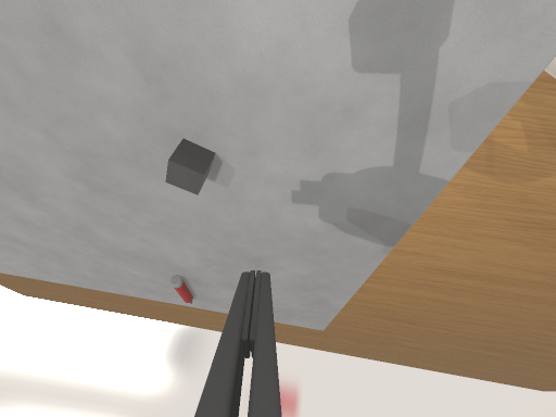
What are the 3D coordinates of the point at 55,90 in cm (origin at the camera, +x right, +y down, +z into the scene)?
(-14.5, -7.7, 15.8)

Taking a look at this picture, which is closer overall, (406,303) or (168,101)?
(168,101)

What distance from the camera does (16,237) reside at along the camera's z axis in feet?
1.208

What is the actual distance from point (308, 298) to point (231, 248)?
165 millimetres

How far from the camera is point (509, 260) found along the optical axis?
1.338m

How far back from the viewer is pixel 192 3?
0.111 meters

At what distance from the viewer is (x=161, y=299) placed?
20.31 inches

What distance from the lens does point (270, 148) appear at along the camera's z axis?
167mm

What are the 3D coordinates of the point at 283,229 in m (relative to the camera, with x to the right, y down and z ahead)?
(0.006, 0.021, 0.241)

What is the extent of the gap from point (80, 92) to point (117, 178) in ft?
0.266

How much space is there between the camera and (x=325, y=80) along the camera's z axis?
128 millimetres

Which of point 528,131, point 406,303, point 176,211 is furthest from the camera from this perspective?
point 406,303

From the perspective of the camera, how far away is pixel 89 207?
267 millimetres

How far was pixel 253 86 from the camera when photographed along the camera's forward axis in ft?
0.445

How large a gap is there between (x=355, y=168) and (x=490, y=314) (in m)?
2.557

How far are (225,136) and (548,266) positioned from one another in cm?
196.0

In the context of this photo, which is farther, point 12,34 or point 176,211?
point 176,211

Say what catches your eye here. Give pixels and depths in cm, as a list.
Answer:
- cube [189,166]: 16.1 cm
- marker [181,289]: 39.5 cm
